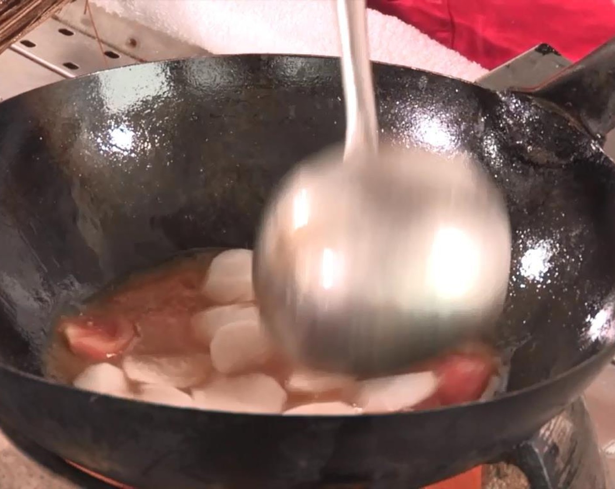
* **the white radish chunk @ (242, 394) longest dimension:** 4.5 cm
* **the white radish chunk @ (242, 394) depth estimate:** 63.2 cm
